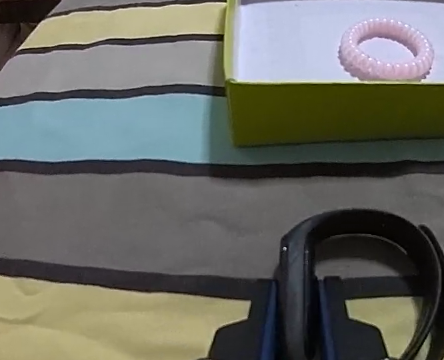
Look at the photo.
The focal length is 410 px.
Prompt: Find the depth of point (158, 245). (Unit: centimeters) Digits only.
Response: 14.4

Prompt: depth from camera for the striped cover @ (101, 207)
(Unit: centimeters) Digits only.
Response: 15.7

Prompt: how far away is the black wristband @ (368, 224) from the camera in this shot
(Unit: centimeters) Digits only.
Response: 12.8

Prompt: What's the range from the camera to point (319, 157)? (Unit: centimeters) Digits only.
Response: 16.2

Prompt: How far apart, point to point, are the black wristband @ (368, 224) and the striped cover @ (101, 207)? (Unit: centimeters) Digits only.
Response: 10.0

Prompt: Say the depth of point (188, 288). (Unit: centimeters) Digits only.
Response: 13.2

Prompt: closer to camera: point (410, 102) or point (396, 28)?
Response: point (410, 102)

Prompt: Looking at this photo, what's the depth of point (32, 316)? (Unit: centimeters) Digits only.
Response: 13.0

